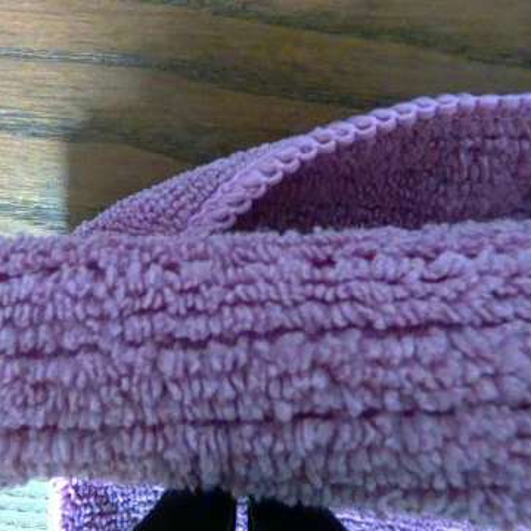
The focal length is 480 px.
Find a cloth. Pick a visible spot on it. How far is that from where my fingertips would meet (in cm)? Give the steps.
Where the fingertips would meet: pixel (233, 435), depth ≈ 9.5 cm
Cloth: pixel (370, 326), depth ≈ 5.0 cm
Ahead = object depth − fingertip depth = 5.0 − 9.5 = -4.5 cm
Right of the fingertips ≈ 1.5 cm
Down from the fingertips ≈ -2.7 cm
Straight-line distance = √(ahead² + right² + down²) = √((-4.5)² + 1.5² + (-2.7)²) = 5.5 cm
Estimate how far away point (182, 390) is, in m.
0.05
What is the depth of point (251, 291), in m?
0.05
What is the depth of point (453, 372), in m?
0.05
